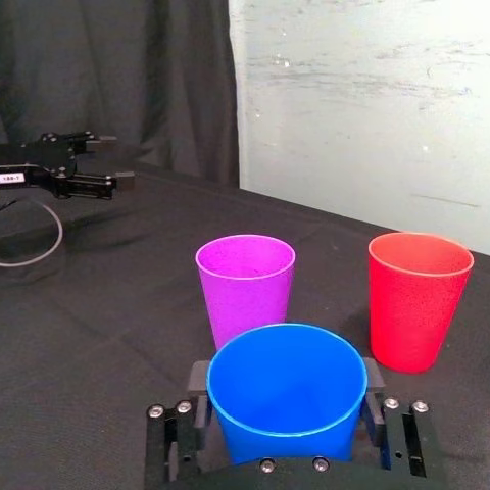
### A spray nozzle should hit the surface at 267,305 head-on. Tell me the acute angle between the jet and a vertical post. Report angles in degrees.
82

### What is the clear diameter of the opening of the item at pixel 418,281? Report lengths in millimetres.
61

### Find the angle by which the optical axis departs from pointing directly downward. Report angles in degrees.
65

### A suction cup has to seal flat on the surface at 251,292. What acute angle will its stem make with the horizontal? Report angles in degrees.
8

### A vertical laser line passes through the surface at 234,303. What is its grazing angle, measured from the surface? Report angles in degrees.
9

